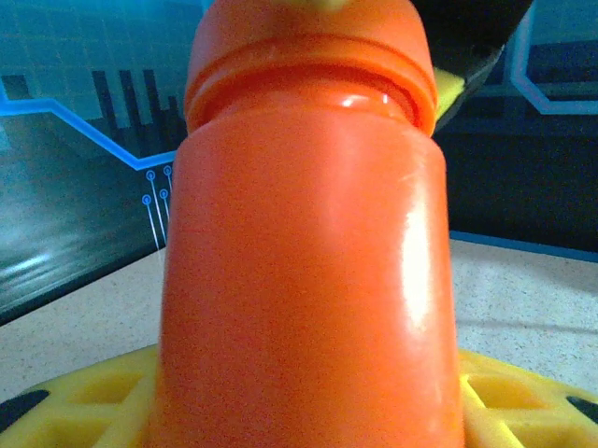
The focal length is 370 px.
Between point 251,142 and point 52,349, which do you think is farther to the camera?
point 52,349

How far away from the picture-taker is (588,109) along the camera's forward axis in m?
0.509

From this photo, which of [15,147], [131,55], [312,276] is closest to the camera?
[312,276]

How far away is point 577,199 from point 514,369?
618mm

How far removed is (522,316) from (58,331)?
0.547m

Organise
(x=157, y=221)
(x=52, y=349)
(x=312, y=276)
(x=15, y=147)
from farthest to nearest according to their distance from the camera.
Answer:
(x=157, y=221) > (x=15, y=147) > (x=52, y=349) > (x=312, y=276)

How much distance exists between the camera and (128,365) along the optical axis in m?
0.070

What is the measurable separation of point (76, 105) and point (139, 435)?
0.584m

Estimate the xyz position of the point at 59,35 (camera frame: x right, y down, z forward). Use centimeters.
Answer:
(-32.3, -25.3, 48.5)

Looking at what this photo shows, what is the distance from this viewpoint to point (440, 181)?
64 mm

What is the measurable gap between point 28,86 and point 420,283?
1.902 ft

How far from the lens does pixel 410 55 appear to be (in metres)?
0.062

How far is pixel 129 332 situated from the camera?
16.75 inches

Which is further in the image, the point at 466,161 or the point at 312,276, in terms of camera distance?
the point at 466,161

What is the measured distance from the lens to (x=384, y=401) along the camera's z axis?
0.048m

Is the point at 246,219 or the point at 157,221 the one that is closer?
the point at 246,219

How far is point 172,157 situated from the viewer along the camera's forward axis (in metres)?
0.668

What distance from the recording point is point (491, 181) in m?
0.605

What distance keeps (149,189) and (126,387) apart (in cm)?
61.9

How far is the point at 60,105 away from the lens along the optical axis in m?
0.498

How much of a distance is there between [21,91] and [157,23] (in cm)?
24.9

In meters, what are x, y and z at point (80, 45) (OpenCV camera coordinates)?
(-0.309, -0.252, 0.509)

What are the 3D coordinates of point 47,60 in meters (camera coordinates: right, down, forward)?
(-0.333, -0.216, 0.476)
